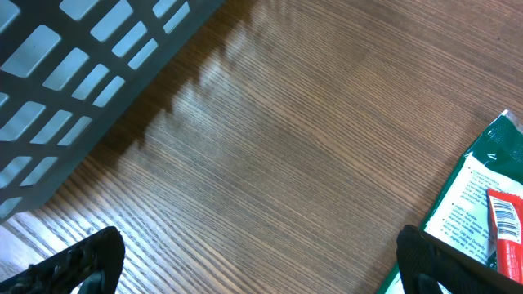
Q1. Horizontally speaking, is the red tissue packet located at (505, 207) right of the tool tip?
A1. Yes

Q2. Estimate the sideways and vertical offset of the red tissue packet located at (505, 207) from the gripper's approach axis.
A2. Go 7.2 inches to the right and 2.2 inches down.

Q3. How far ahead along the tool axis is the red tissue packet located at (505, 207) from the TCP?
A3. 3.4 inches along the approach axis.

